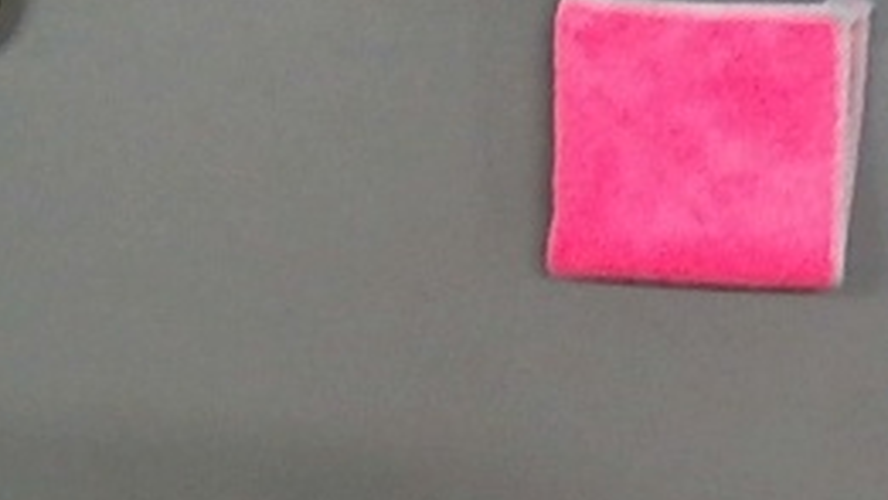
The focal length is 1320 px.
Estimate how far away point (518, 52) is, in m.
0.542
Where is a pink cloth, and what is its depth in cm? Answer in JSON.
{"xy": [705, 96], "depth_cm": 52.4}
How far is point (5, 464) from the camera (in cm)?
59.8
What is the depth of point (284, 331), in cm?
57.4
